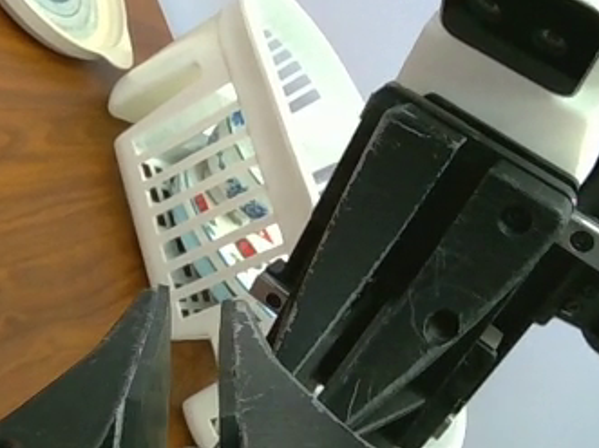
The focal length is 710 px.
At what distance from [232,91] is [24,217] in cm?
17.5

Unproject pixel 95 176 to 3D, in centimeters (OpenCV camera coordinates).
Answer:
(-15.8, -3.7, 53.0)

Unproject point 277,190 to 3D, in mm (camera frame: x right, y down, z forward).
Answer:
(-15, -23, 475)

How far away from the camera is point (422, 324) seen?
18.6 centimetres

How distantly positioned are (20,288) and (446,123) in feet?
1.017

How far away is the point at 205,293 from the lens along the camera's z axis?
20.82 inches

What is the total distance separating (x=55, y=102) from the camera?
0.519 m

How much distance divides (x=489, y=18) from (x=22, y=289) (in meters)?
0.330

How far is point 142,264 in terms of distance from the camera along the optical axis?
1.801ft

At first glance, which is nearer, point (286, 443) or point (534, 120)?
point (286, 443)

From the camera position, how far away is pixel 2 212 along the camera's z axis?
0.422 metres

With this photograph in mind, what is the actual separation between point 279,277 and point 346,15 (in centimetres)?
60.6

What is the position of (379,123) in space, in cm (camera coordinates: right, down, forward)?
(2.1, -2.7, 19.2)

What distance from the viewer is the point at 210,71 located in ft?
1.685

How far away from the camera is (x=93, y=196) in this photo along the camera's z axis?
52.1 cm

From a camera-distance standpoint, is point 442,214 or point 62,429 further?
point 442,214

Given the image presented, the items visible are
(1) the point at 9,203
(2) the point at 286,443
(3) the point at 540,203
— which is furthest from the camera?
(1) the point at 9,203

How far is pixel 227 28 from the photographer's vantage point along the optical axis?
1.669 ft

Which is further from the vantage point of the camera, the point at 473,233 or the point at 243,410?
the point at 473,233

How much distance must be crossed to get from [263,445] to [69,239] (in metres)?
0.429

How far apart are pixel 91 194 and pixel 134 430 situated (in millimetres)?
457

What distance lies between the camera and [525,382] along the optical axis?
784 mm

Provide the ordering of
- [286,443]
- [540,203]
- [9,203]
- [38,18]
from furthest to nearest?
[38,18]
[9,203]
[540,203]
[286,443]
